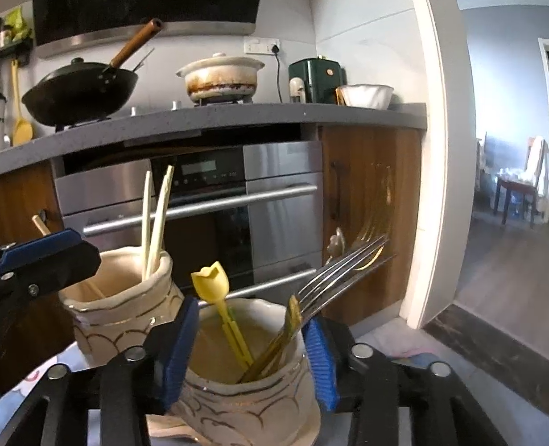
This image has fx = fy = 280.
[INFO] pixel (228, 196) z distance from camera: 57.4 cm.
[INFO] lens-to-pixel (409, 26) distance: 68.7 cm.
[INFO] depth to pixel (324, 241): 72.4 cm.
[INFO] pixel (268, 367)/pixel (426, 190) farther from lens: Pixel (426, 190).
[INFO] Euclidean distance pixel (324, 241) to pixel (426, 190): 44.5 cm.
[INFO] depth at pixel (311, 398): 14.9 cm.
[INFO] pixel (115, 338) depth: 12.9 cm.
